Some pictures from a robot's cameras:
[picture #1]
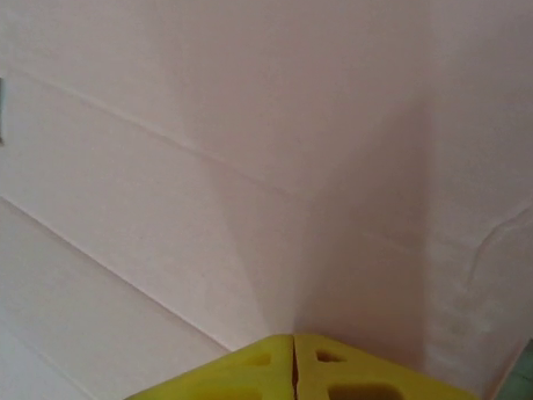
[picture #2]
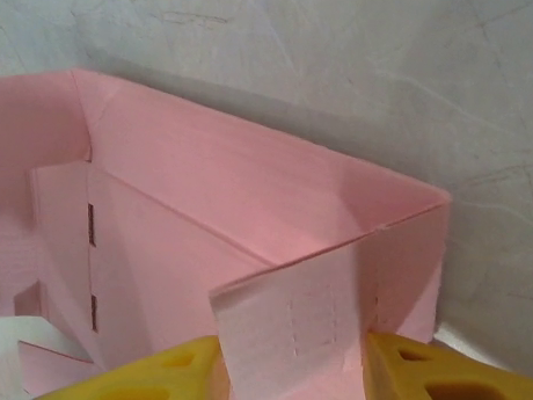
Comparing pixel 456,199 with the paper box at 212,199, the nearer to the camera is pixel 456,199.
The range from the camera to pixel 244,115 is 0.125 m.
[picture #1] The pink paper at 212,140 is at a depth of 0.095 m.
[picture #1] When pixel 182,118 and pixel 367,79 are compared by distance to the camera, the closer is pixel 367,79.
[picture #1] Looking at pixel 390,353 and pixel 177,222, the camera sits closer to pixel 390,353.
